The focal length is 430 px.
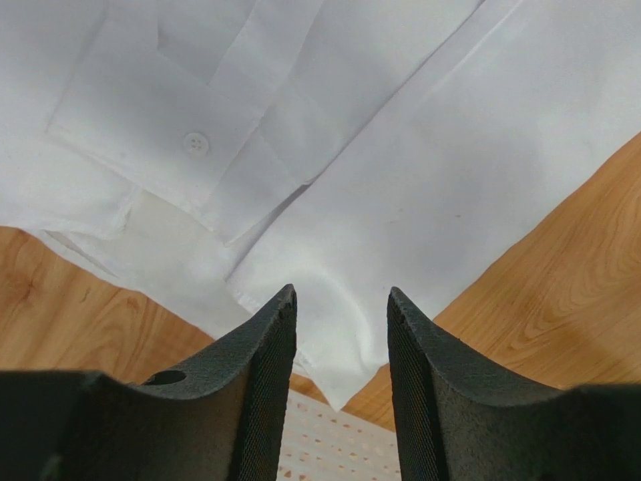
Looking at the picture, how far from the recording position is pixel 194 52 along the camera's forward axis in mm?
192

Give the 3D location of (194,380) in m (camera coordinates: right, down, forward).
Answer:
(-0.021, 0.023, 0.073)

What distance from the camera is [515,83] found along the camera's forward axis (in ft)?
0.618

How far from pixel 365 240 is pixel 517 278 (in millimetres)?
89

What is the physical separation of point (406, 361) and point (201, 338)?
0.196 metres

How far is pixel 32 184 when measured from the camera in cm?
22.6

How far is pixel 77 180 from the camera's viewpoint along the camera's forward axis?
8.81 inches

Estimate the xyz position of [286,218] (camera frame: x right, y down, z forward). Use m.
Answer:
(-0.017, -0.011, 0.224)

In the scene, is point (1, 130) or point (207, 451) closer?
point (207, 451)

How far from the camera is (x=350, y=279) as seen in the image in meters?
0.241

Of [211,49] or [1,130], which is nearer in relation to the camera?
[211,49]

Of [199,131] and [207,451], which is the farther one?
[199,131]

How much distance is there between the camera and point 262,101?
0.199 metres

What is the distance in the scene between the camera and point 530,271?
0.766 ft

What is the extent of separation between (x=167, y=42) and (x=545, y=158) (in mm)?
181

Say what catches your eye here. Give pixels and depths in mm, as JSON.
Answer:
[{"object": "small white button", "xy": [195, 143], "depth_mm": 211}]

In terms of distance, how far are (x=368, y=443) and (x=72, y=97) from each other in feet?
0.807

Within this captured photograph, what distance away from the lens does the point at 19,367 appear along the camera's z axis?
0.288 metres
